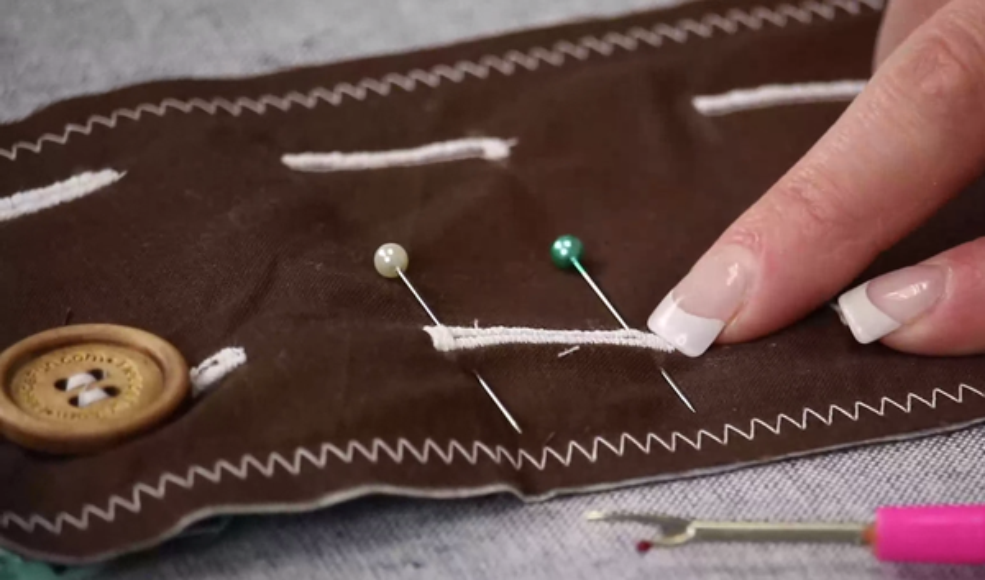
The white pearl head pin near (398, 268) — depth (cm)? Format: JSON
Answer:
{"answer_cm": 18.5}
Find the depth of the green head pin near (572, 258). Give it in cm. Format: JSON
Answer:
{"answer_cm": 19.1}
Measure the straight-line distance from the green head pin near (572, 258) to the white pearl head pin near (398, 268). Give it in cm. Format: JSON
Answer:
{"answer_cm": 2.2}
